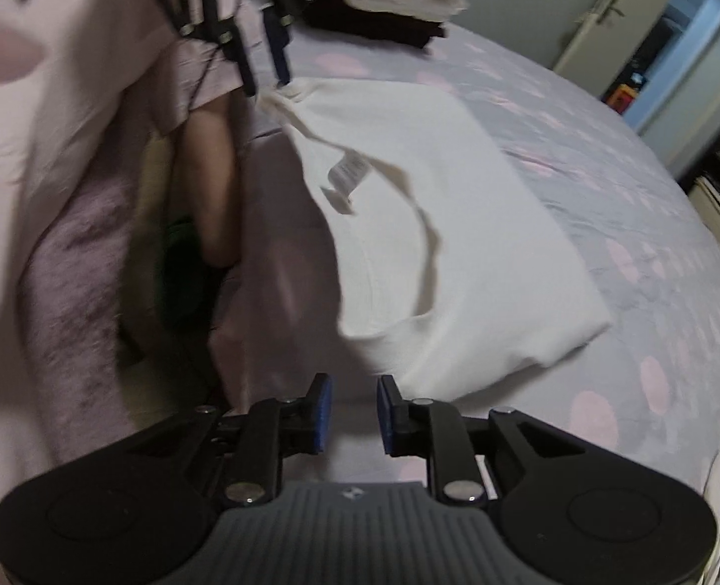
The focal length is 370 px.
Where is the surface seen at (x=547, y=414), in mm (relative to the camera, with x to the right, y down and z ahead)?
(142, 92, 247)

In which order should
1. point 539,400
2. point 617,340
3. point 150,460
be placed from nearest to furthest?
point 150,460
point 539,400
point 617,340

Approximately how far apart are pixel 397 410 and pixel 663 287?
60.9 cm

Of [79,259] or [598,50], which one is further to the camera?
[598,50]

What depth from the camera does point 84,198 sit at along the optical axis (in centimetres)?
22.1

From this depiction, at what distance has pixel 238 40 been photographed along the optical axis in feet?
0.655

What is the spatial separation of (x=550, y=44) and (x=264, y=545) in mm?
2733

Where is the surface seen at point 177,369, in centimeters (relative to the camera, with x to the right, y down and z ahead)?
(-34.0, 14.3, 63.1)

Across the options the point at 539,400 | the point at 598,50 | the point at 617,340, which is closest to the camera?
the point at 539,400

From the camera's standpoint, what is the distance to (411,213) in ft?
0.820

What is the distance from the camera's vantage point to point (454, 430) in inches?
3.15

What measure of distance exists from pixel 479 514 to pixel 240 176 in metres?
0.401

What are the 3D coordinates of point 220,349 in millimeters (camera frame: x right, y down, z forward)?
(-142, 58, 360)

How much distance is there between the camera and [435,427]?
8.2 centimetres

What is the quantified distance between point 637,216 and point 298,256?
679mm

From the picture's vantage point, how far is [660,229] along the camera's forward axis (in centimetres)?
61.8

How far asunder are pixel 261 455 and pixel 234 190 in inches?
14.29

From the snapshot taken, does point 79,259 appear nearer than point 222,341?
Yes

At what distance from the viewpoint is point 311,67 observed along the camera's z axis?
0.408 meters

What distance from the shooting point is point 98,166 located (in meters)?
0.235

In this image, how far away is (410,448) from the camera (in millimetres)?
92

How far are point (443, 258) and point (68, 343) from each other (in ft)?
0.872

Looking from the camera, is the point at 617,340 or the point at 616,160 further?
the point at 616,160
